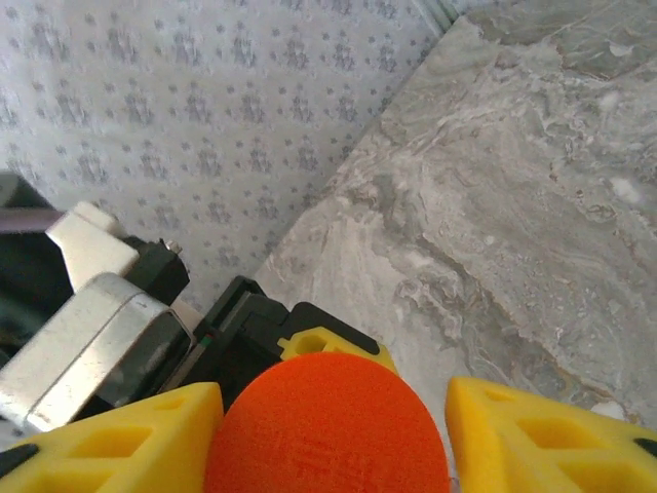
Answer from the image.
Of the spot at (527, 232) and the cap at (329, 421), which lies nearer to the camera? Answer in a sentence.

In the depth comparison of the spot at (527, 232) and the cap at (329, 421), the closer one is the cap at (329, 421).

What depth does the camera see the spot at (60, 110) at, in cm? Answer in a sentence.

In camera coordinates, the spot at (60, 110) has a depth of 56.1 cm.

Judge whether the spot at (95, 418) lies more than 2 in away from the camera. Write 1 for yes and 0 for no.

1

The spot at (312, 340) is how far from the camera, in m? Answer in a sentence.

Along the camera's viewing axis, the spot at (312, 340) is 0.160 m out.

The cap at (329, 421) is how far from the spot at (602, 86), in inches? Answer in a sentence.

The direct distance between the spot at (602, 86) and the cap at (329, 421) works out to 17.9 in.

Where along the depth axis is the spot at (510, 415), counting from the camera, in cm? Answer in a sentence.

The estimated depth of the spot at (510, 415) from the camera is 7.1 cm.

